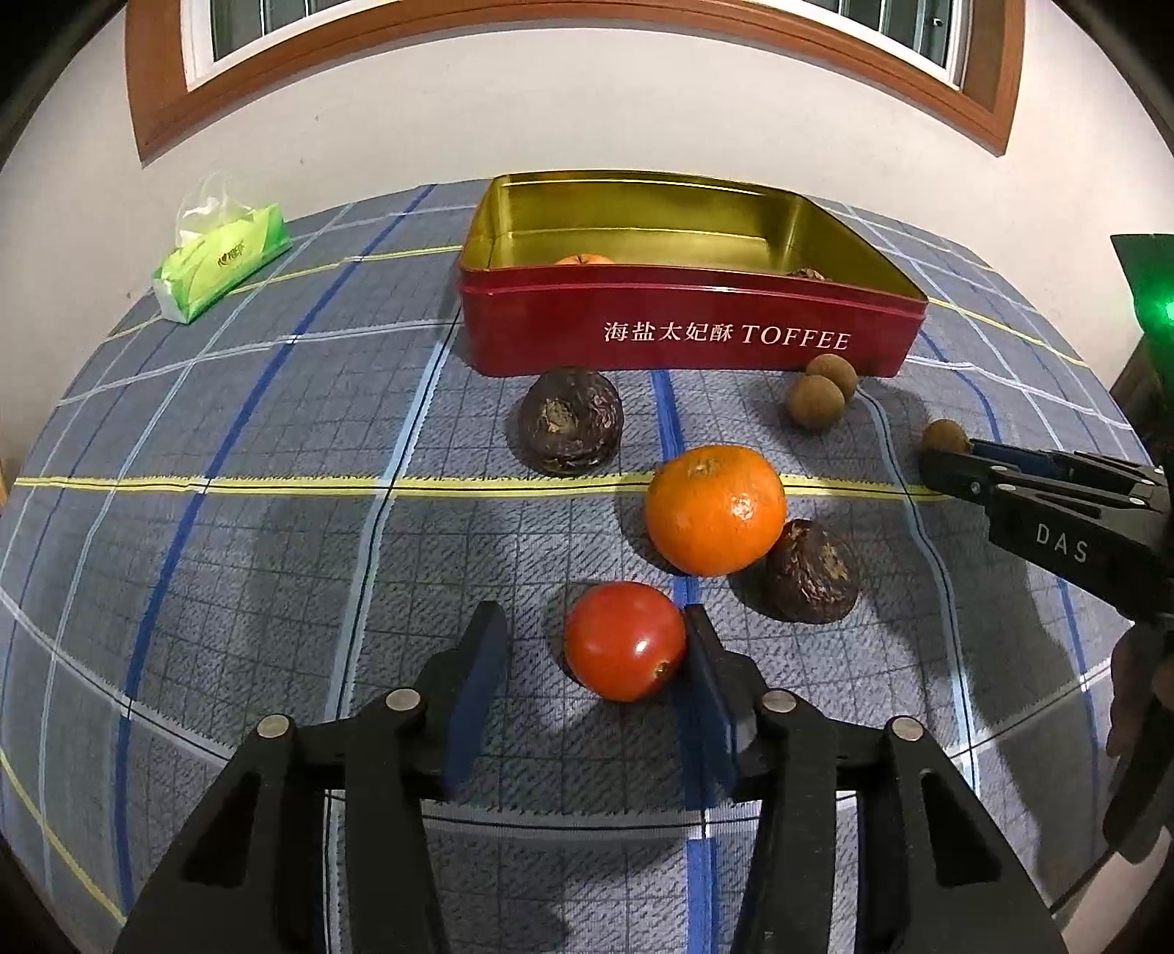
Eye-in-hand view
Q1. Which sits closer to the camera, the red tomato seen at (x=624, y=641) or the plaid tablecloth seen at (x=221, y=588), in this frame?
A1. the red tomato

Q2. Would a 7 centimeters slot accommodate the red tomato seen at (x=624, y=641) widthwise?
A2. yep

